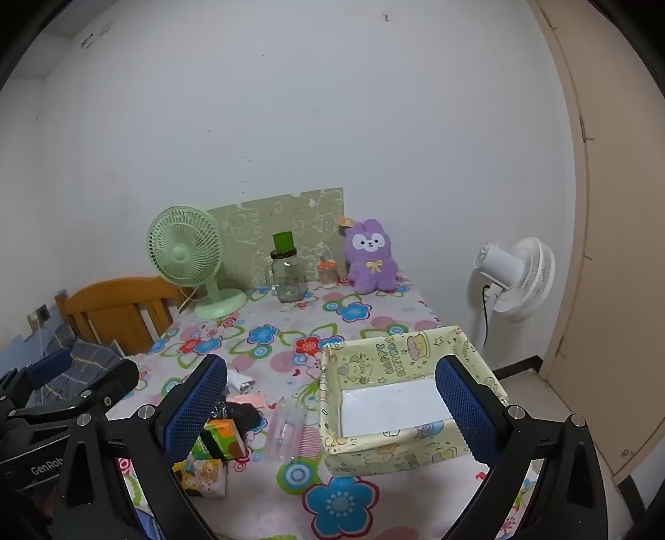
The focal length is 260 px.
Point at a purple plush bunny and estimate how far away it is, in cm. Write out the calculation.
Location: (373, 268)
Endpoints: (347, 260), (391, 253)
Span in the image = √((391 - 347)² + (260 - 253)²) = 45 px
Actual span ≈ 12.4 cm
Distance = focal length · actual span / span in the image = 260 · 12.4 / 45 = 71.6 cm
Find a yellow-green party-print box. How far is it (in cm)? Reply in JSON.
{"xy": [402, 357], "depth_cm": 34.0}
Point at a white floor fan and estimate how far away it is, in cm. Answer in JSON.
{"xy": [520, 272], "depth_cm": 63.1}
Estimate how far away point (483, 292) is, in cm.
71.4
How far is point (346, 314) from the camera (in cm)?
60.6
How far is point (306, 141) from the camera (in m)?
0.670
